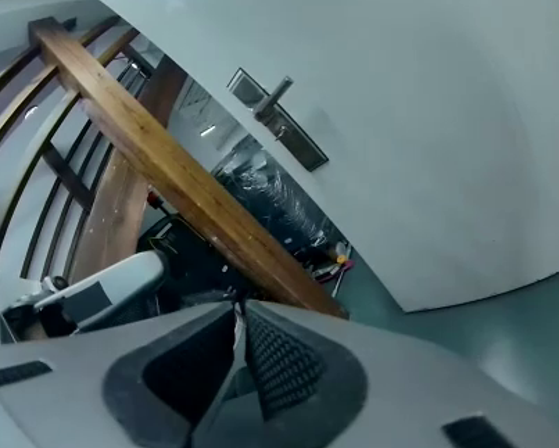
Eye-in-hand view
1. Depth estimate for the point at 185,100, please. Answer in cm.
286.7 centimeters.
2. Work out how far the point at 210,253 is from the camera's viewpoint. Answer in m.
1.313 meters.
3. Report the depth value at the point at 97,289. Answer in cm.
11.0 centimeters.
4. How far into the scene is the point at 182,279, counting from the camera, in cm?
117.2 centimeters.
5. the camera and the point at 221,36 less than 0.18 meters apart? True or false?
False.
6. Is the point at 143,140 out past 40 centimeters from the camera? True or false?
True.
